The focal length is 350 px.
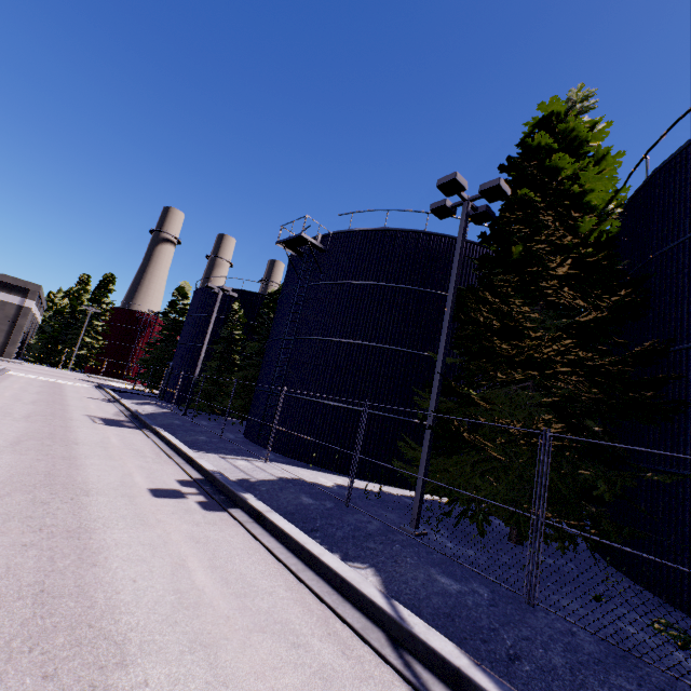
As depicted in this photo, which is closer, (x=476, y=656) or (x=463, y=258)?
(x=476, y=656)

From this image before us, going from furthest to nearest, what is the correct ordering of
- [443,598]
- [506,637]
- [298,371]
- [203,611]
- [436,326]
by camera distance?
[298,371], [436,326], [443,598], [506,637], [203,611]

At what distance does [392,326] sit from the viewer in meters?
16.5

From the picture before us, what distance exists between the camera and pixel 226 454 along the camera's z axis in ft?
48.4

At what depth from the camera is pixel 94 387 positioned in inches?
1373

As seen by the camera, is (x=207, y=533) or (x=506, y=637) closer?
(x=506, y=637)

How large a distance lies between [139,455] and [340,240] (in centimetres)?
1365

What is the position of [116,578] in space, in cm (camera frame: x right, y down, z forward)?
(-305, 309, 459)

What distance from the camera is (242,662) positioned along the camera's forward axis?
3.63 meters

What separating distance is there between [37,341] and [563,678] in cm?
6939

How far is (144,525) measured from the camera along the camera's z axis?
20.8 feet

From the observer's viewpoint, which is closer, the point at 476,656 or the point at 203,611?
the point at 203,611

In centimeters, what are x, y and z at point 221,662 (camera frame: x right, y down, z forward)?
(-128, 328, 357)

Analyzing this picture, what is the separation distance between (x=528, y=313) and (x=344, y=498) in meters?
8.04

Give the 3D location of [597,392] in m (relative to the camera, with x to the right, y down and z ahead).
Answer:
(6.19, 1.15, 8.48)

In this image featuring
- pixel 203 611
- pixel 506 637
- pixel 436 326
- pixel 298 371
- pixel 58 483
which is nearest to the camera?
pixel 203 611

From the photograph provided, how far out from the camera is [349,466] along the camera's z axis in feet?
50.6

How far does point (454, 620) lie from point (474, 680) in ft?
5.98

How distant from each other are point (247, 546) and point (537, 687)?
470cm

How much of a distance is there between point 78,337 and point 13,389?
41.9 meters

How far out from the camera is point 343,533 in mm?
8336

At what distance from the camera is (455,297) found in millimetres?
10336

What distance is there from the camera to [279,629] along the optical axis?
168 inches
